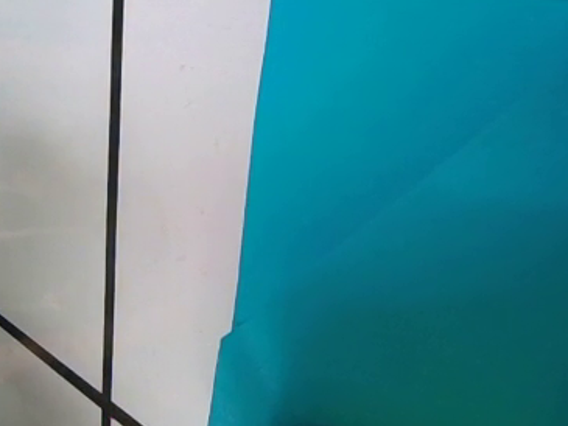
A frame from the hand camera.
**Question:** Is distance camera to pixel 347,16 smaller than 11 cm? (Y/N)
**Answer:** Y

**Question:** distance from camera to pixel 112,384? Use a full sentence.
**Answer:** From the look of it, pixel 112,384 is 13.6 cm from the camera.

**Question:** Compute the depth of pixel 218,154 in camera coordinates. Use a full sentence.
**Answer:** Measured from the camera, pixel 218,154 is 10.4 cm away.

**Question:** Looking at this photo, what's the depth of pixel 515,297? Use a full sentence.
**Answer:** From the lens, pixel 515,297 is about 6.5 cm away.

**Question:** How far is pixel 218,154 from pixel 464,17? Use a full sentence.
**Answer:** The straight-line distance between pixel 218,154 and pixel 464,17 is 4.8 cm.

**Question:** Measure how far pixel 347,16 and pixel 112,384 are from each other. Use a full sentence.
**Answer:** The Euclidean distance from pixel 347,16 to pixel 112,384 measures 9.7 cm.

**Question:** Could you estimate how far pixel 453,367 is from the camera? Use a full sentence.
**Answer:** The estimated depth of pixel 453,367 from the camera is 7.0 cm.

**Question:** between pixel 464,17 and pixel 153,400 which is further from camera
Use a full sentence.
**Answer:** As for pixel 464,17 and pixel 153,400, the farther away is pixel 153,400.

